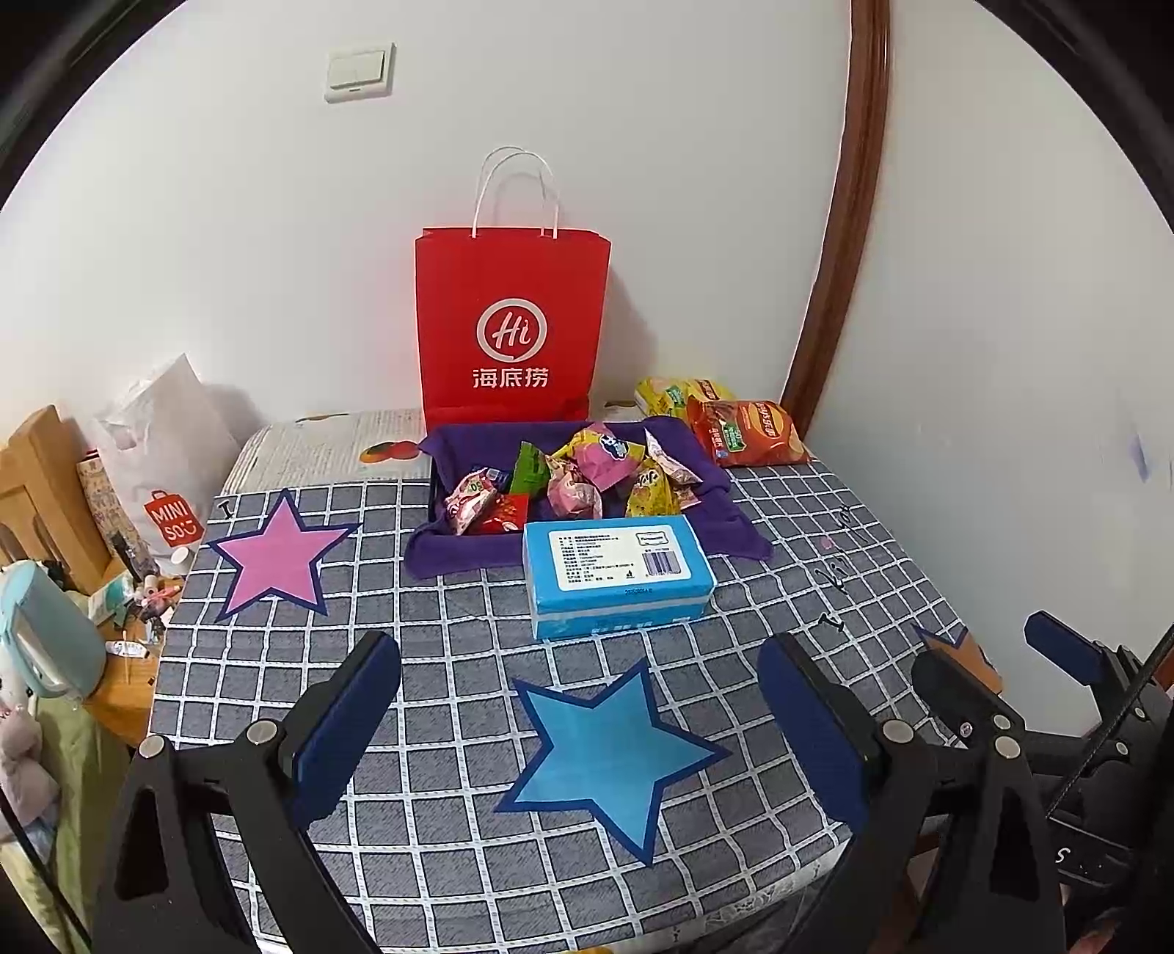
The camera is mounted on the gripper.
Input: Give an estimate of the distance between the red paper bag at (507, 303) and the blue box at (633, 571). Give it in mm. Digits only.
Output: 335
Input: The blue box at (633, 571) — how wide is it in reality (mm)? Digits only.
Output: 99
Input: I want to know how far the red paper bag at (507, 303) is from the camera. Give it in mm. Digits only.
Output: 480
Input: I need to know which of the orange chip bag at (739, 432) and the blue box at (633, 571) is farther from the camera.
Output: orange chip bag
